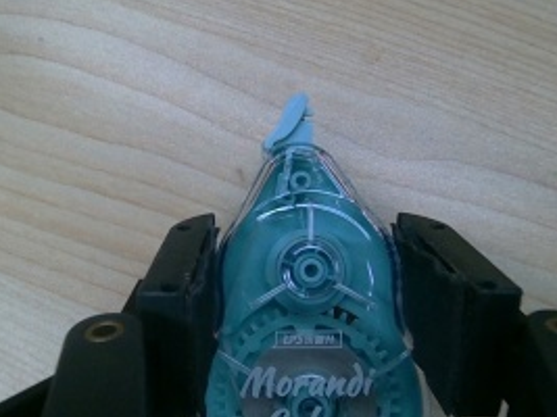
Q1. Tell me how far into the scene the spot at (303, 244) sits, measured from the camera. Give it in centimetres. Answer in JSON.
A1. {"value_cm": 8.1}

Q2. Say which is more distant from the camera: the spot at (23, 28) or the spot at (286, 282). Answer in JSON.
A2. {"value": "spot at (23, 28)"}

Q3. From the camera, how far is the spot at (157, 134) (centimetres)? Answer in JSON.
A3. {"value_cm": 12.8}

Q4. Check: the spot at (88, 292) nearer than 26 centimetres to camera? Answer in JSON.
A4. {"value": true}

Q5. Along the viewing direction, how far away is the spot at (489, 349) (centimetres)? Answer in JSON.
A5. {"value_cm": 6.8}

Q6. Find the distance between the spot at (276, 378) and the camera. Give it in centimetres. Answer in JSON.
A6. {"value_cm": 7.4}

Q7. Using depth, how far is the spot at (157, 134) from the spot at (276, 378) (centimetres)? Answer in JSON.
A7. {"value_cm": 8.1}

